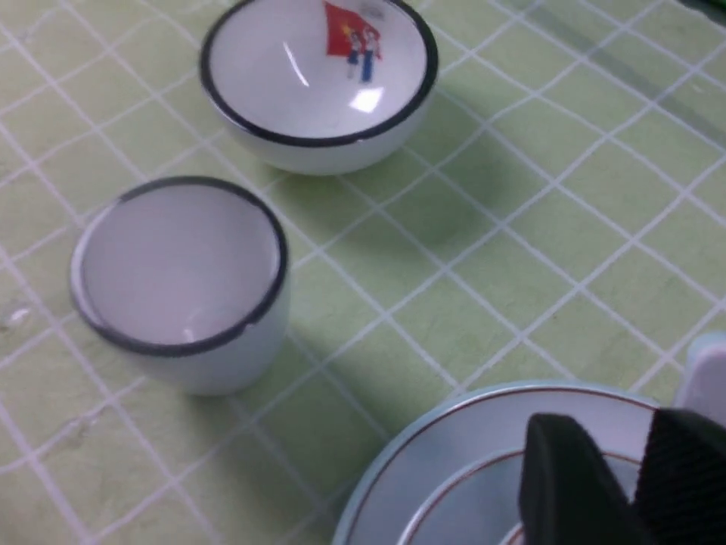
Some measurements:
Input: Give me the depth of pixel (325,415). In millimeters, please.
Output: Approximately 255 millimeters.
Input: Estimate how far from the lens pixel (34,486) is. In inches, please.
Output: The camera is 9.6 inches from pixel (34,486).
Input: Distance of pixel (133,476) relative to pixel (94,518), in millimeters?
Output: About 19 millimeters, straight-line.
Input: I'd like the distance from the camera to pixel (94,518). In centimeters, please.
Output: I'd estimate 23.9 centimeters.
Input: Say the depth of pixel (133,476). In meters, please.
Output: Depth: 0.242 meters.
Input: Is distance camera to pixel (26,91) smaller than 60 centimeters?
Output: Yes
